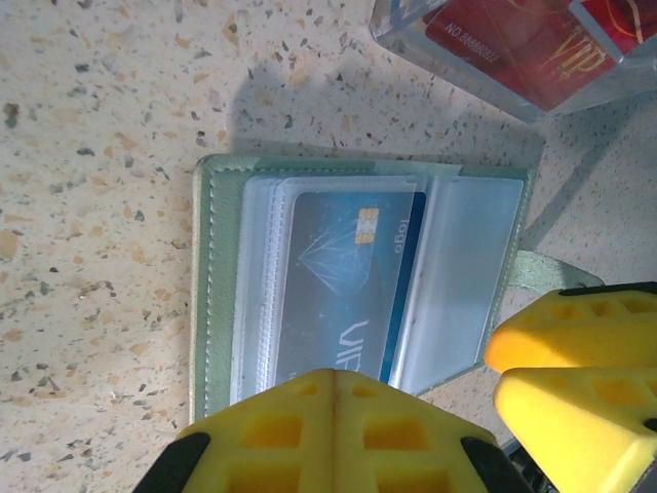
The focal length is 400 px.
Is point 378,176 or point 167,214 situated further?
point 378,176

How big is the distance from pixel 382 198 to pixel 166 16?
72 mm

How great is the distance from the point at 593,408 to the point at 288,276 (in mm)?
86

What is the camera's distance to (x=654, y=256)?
39.6 centimetres

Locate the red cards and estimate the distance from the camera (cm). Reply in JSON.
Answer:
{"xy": [513, 46], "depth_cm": 12.4}

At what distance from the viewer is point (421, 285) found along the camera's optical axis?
0.150 meters

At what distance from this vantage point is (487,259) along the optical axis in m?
0.176

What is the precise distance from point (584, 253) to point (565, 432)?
0.680 ft

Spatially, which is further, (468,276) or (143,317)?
(468,276)

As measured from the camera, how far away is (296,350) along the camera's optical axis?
11.9cm

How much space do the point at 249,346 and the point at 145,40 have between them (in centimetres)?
7.6

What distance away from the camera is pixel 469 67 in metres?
0.132

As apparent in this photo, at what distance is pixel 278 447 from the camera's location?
74 mm

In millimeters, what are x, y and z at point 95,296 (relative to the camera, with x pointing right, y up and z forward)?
(-53, -11, 90)

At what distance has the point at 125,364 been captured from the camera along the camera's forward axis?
9.9cm

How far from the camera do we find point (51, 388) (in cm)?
9.0

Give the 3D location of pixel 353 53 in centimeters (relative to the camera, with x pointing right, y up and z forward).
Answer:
(0.7, 5.4, 11.2)

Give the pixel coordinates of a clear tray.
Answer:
(395, 25)

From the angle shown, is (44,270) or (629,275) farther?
(629,275)
